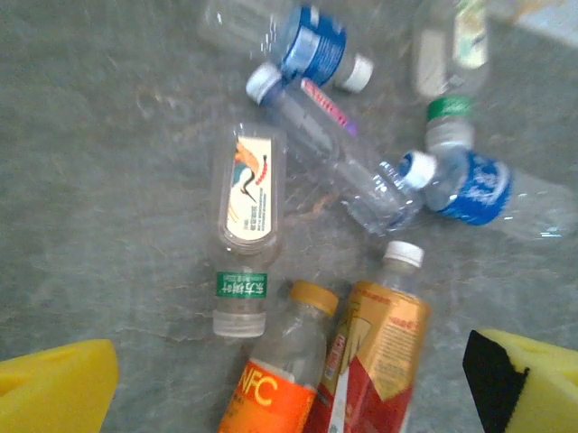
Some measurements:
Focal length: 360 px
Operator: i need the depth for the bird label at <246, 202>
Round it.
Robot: 26 cm
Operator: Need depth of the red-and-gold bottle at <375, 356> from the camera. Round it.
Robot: 26 cm
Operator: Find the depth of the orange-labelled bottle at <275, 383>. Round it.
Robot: 25 cm
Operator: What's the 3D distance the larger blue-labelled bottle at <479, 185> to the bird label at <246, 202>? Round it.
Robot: 20 cm
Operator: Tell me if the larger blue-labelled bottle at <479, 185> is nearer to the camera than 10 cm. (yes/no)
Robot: No
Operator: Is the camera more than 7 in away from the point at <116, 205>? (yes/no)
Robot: Yes
